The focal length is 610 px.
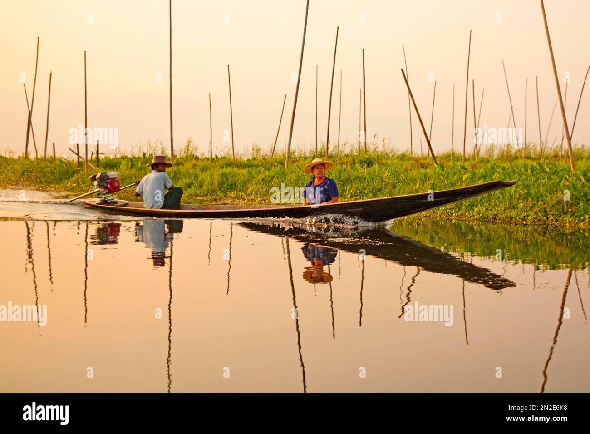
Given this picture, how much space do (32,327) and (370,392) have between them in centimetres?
234

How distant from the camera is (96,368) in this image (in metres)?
3.11

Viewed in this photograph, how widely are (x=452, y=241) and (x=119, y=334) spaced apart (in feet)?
17.8

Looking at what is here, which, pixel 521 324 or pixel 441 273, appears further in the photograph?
pixel 441 273

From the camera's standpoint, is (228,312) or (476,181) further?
(476,181)

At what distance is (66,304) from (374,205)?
196 inches

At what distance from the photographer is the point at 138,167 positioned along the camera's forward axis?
1825 cm

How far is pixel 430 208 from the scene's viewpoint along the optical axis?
836 cm

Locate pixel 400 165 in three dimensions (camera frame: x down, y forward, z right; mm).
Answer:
(-1296, 15133, 2643)

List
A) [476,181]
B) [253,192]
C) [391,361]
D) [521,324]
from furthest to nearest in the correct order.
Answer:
[253,192] → [476,181] → [521,324] → [391,361]

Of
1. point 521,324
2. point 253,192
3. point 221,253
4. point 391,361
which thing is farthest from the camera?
point 253,192

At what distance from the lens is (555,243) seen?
7.79m

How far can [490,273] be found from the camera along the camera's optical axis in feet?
18.9

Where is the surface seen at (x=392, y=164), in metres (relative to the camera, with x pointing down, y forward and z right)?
(-1.23, 14.22, 2.29)

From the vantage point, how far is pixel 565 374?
10.0ft

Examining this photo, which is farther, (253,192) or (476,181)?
(253,192)

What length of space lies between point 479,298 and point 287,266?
208 centimetres

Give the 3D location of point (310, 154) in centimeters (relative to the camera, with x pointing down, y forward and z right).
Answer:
(-204, 1969, 51)

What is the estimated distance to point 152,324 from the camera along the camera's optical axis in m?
3.93

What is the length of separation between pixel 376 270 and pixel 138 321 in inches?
105

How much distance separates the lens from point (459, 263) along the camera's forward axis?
633 cm

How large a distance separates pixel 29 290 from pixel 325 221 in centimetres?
513

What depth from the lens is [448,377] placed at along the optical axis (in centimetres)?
302
